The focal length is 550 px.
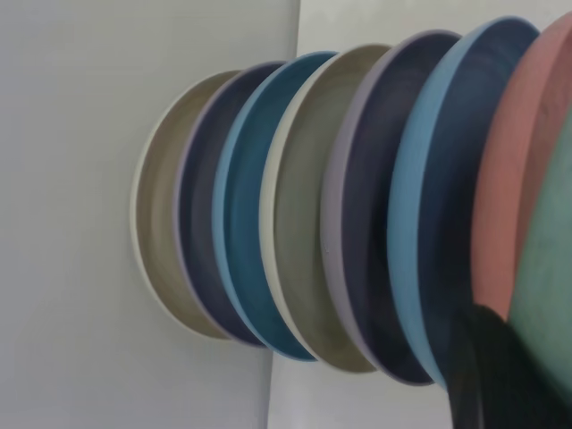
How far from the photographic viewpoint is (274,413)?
1.726 feet

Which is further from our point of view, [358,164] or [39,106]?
[39,106]

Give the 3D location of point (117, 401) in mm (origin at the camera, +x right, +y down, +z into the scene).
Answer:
(-126, 131, 400)

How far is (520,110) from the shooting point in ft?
0.621

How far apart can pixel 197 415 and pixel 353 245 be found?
291 mm

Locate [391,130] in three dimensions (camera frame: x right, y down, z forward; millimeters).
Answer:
(46, -42, 254)

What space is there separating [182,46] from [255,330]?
0.229 meters

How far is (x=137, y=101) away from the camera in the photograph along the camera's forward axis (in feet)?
1.264

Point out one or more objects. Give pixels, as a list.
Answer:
- green plate (549, 268)

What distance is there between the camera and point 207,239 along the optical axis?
31.1 cm

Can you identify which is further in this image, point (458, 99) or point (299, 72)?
point (299, 72)

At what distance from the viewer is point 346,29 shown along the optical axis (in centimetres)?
48.5

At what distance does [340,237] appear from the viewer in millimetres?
234

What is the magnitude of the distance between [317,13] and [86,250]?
0.295m

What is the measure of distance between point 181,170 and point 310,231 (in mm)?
82

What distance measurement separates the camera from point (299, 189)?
0.271 meters

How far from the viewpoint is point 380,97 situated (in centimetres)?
24.6

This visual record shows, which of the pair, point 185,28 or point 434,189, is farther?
point 185,28
